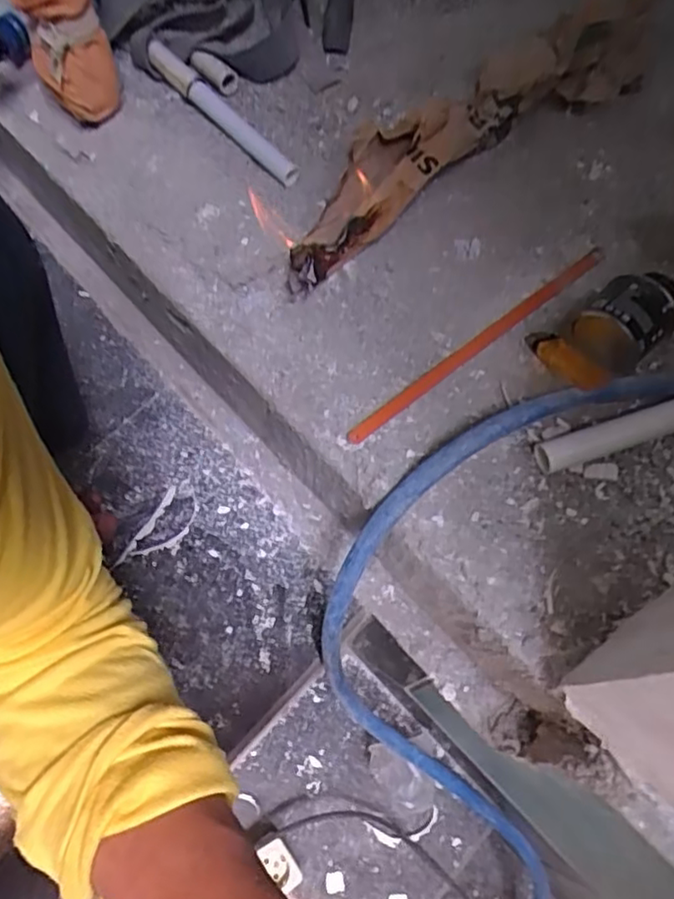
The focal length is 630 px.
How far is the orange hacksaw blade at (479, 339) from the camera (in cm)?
55.9
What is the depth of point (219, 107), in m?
0.62
